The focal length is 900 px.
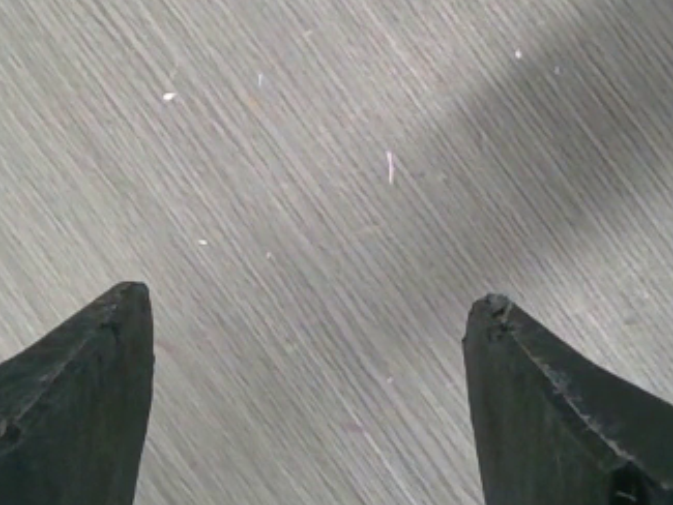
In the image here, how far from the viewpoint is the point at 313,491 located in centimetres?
31.5

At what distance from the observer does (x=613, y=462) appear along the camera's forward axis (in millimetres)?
80

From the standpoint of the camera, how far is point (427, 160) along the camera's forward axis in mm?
269

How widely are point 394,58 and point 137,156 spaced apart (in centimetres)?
9.4

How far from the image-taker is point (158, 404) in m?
0.32

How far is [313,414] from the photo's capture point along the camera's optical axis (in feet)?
1.00

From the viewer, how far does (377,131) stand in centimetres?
27.1

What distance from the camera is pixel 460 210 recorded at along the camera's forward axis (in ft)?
0.88

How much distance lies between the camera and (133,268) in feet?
1.02

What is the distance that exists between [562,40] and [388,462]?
147mm

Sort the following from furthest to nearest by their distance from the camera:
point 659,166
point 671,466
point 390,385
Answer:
point 390,385 > point 659,166 > point 671,466

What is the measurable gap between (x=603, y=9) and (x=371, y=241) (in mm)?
97

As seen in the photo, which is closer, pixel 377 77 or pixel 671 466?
pixel 671 466

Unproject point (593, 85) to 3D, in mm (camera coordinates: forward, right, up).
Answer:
(248, 71, 47)

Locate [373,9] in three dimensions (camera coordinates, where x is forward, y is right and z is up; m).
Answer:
(0.260, 0.011, 0.072)

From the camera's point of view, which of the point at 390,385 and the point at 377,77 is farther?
the point at 390,385

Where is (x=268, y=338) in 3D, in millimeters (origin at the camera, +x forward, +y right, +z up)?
(302, -23, -28)

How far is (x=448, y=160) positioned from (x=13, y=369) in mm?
180

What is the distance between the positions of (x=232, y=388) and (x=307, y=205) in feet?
0.24

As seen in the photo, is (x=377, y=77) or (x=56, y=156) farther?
(x=56, y=156)

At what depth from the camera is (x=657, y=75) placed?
242 mm

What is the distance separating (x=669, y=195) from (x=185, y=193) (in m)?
0.15

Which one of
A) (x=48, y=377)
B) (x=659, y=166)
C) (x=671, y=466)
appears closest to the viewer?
(x=671, y=466)
